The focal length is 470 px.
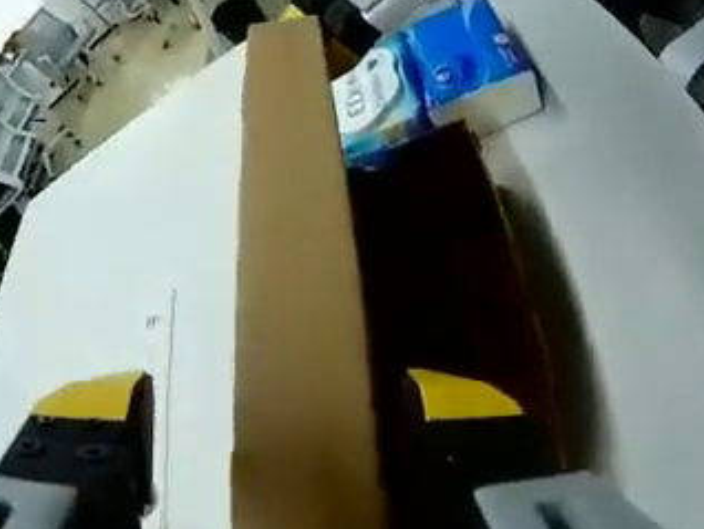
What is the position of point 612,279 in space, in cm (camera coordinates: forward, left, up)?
(30.0, -18.8, -1.9)

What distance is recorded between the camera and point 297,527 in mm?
91

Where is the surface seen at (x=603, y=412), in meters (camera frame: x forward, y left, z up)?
(0.267, -0.168, -0.103)

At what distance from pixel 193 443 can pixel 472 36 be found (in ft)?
1.519

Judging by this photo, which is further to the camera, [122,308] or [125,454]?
[122,308]

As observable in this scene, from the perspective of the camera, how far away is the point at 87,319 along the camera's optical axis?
0.598m

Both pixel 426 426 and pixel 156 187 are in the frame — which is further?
pixel 156 187

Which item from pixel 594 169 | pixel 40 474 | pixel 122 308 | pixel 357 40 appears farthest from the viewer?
pixel 122 308

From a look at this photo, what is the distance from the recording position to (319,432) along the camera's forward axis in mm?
103

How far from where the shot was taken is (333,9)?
9.05 inches

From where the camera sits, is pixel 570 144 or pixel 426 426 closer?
pixel 426 426

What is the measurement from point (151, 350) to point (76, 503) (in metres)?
0.481

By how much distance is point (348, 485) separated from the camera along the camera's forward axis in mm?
96

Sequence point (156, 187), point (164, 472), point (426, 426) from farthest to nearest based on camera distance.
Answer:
point (156, 187) > point (164, 472) > point (426, 426)

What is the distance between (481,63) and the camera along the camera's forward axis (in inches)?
14.40

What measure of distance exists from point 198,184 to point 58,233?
402mm

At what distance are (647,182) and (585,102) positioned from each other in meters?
0.100

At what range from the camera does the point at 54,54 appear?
134.06 inches

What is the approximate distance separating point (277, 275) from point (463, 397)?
5.7 cm

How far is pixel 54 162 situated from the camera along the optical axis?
131.94 inches

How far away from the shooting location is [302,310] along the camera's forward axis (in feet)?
0.387

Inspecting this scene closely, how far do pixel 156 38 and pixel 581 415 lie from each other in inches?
160.26

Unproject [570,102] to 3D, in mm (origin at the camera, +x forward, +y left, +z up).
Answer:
(372, -202, 133)
